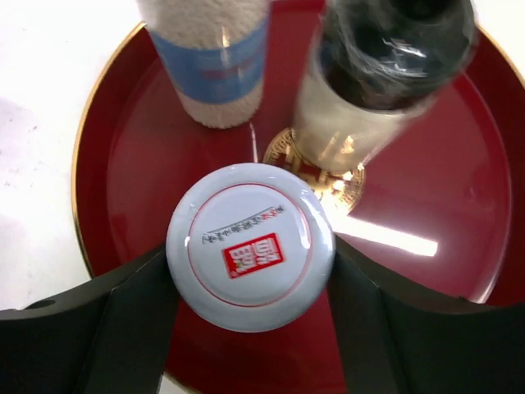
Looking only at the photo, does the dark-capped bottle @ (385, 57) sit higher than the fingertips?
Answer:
yes
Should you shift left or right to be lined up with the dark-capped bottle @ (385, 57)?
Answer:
right
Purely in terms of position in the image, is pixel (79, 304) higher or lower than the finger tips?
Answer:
lower
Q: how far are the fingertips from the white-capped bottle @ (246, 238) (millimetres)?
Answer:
37 millimetres
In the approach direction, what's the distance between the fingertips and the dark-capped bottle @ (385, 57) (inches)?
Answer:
1.3 inches
